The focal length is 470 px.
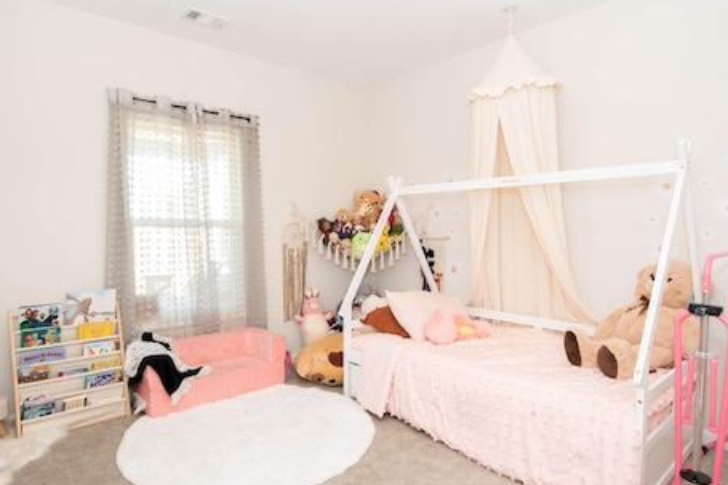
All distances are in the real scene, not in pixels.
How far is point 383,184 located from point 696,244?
266 cm

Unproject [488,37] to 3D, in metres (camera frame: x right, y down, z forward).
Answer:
(0.92, -1.51, 3.49)

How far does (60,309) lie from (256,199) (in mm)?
1550

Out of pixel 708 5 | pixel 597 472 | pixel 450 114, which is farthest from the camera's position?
pixel 450 114

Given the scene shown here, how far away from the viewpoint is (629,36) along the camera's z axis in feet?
9.58

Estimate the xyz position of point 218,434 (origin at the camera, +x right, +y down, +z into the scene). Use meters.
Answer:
(-0.83, 1.09, 2.69)

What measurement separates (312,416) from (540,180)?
1.97m

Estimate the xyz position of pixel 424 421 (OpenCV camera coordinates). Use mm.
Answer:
(351, 1033, 2727)

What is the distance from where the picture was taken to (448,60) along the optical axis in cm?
393

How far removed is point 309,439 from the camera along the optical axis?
2.64 m

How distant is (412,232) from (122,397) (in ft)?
7.49

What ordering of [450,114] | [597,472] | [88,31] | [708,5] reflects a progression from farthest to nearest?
[450,114], [88,31], [708,5], [597,472]

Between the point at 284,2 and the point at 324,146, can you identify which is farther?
the point at 324,146

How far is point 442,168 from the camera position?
4.04 metres

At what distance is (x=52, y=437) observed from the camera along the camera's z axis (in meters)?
2.69

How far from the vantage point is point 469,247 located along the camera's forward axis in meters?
3.90

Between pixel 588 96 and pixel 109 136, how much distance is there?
3.20 meters

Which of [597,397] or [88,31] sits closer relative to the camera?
[597,397]

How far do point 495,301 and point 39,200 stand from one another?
10.2 ft

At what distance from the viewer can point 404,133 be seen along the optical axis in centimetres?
436

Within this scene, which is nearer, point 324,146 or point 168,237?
point 168,237

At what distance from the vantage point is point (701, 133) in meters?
2.68

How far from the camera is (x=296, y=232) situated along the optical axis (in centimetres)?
419
